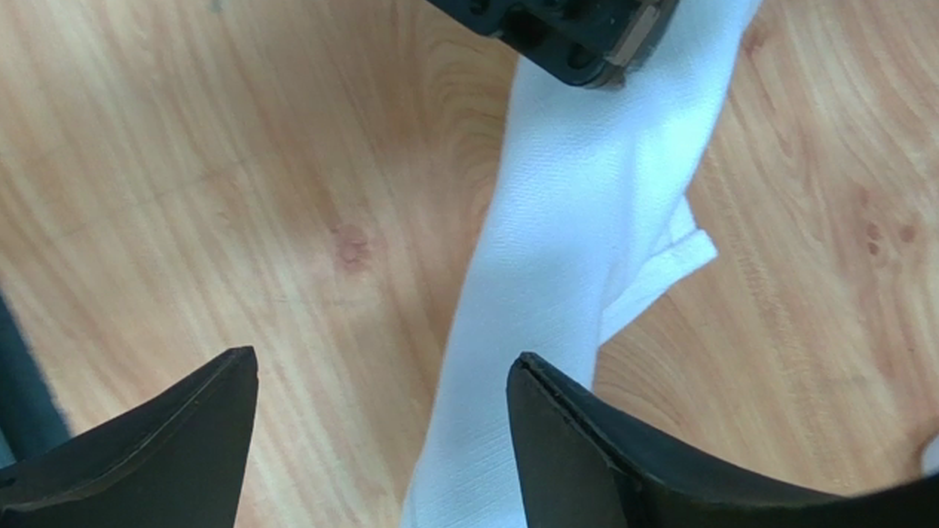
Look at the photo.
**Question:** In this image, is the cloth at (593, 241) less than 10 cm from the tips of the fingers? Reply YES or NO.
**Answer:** YES

